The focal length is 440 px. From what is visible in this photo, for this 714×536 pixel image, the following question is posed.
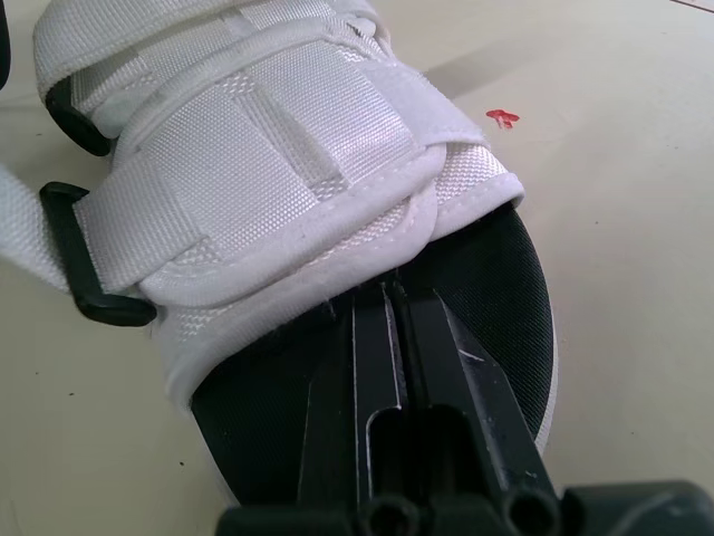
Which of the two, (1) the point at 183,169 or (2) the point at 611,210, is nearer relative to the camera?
(1) the point at 183,169

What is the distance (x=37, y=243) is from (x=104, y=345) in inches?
1.86

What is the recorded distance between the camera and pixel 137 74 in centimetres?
10.5

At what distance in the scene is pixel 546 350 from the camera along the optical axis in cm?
8.8

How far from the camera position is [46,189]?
0.272 feet

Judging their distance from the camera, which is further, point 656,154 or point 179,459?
point 656,154

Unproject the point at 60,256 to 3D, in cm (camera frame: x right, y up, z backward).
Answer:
(-5.2, 0.2, -7.6)

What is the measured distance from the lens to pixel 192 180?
0.087 meters

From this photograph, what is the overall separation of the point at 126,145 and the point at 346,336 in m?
0.068

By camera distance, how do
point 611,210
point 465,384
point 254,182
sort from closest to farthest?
point 465,384 < point 254,182 < point 611,210

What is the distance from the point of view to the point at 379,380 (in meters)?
0.063

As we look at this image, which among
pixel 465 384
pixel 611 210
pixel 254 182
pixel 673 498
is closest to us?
pixel 673 498

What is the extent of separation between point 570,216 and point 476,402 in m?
0.095

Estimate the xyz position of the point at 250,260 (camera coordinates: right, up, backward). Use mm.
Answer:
(-19, 1, -78)

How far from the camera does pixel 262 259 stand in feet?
0.257

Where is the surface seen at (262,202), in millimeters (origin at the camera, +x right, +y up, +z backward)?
(-18, 12, -82)

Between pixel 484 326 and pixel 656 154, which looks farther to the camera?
pixel 656 154

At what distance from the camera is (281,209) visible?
0.081 m

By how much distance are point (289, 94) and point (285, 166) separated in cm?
1.9

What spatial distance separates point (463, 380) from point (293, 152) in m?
0.054

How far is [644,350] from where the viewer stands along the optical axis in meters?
0.106

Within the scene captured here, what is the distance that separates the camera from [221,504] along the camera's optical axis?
0.290 ft
